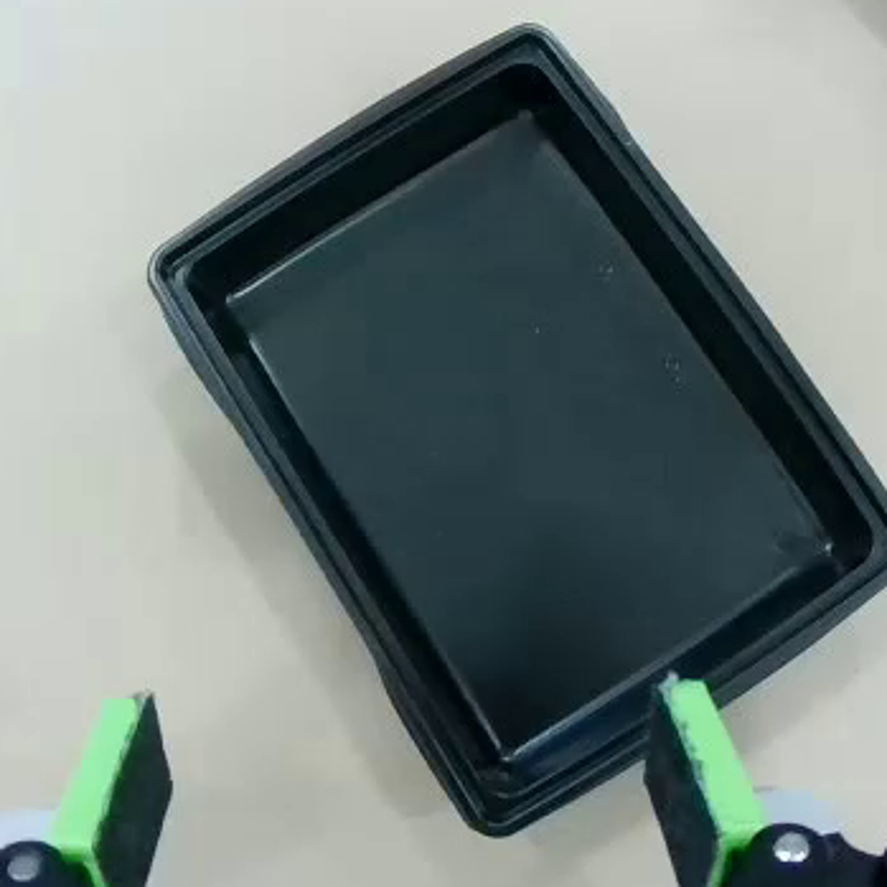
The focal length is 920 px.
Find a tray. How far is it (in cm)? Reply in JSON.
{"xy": [568, 484], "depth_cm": 26.0}
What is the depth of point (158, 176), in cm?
29.7
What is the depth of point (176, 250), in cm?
25.8
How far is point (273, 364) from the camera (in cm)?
27.7
